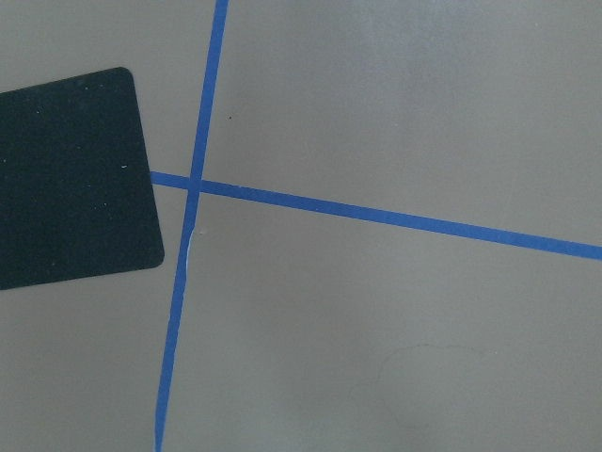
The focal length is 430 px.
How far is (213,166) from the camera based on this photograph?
13.79 inches

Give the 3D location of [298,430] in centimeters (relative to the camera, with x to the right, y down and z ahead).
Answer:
(-0.2, 17.1, 35.9)

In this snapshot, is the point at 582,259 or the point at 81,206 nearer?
the point at 582,259

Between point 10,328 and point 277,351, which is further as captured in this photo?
point 10,328

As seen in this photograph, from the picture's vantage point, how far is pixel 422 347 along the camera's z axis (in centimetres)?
34.3

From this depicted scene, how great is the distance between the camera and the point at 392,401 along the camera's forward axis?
349mm

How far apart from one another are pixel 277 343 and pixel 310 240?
0.292ft

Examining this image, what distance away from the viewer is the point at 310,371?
354 mm

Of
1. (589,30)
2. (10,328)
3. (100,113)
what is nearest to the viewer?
(589,30)

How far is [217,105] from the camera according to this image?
1.136ft

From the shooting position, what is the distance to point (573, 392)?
333mm

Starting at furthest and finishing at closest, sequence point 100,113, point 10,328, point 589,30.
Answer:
point 10,328 > point 100,113 > point 589,30

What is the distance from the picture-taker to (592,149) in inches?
12.50

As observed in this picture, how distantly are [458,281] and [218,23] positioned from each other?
0.275 meters

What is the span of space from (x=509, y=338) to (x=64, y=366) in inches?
14.64

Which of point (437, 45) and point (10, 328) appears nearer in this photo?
point (437, 45)

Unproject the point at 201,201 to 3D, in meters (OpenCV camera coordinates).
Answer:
(-0.081, -0.019, 0.354)

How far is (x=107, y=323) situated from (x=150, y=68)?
21.6 centimetres

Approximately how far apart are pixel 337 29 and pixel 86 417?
387 millimetres

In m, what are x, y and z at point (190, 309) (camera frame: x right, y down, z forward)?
(-0.092, 0.071, 0.361)

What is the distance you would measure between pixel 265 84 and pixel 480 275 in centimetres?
22.3

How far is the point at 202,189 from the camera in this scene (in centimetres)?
35.3

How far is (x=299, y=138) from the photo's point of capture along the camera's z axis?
0.341 metres
